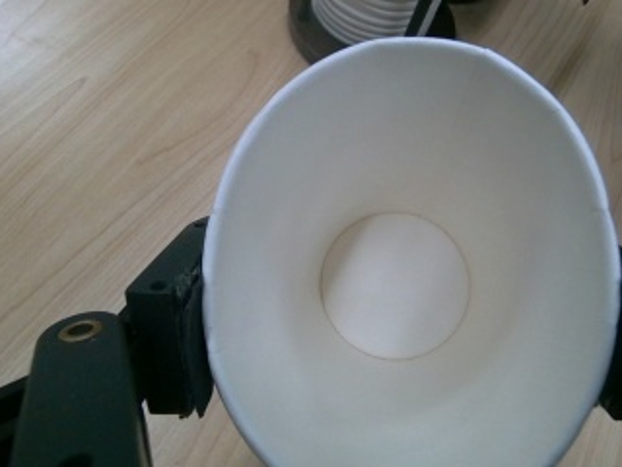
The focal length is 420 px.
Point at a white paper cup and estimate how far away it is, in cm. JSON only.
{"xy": [413, 267], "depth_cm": 13.6}
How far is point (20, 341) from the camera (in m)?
0.175
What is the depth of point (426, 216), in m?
0.134
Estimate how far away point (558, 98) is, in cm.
28.0
